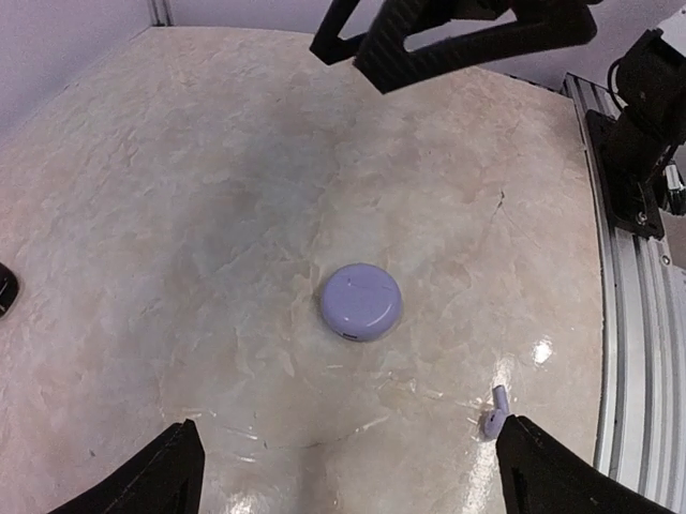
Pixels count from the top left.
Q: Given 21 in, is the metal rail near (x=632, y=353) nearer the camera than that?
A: Yes.
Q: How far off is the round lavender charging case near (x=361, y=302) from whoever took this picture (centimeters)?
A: About 22.4 cm.
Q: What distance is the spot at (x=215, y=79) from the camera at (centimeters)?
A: About 40.5 cm.
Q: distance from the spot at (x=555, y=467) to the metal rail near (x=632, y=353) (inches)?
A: About 9.2 in.
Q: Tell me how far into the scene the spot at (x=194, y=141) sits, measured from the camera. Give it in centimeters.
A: About 33.6 cm.
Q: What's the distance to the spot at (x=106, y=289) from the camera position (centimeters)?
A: About 24.3 cm.
